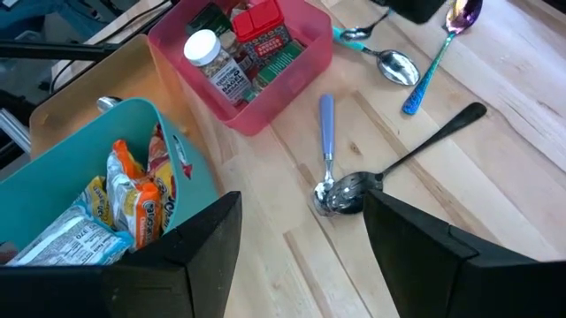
1. which one is more distant the point at (x=381, y=42) or the silvery wrapper located at (x=61, y=238)
The point at (x=381, y=42)
2. Checking: how far is the blue-handled spoon located at (x=326, y=140) from my camera right now? [mm]
Around 361 millimeters
3. The pink bin located at (x=304, y=65) is how far from the silvery wrapper located at (x=61, y=238)? [mm]
Around 351 millimeters
4. How far away does the black-handled slotted spoon located at (x=402, y=159) sit from the point where this was shot? [mm]
Around 328 millimeters
5. Is it the pink bin located at (x=304, y=65) or the point at (x=422, y=246) that's farther from the camera?
The pink bin located at (x=304, y=65)
6. The silver spoon located at (x=388, y=60) is how far from the camera? [mm]
Around 370 millimeters
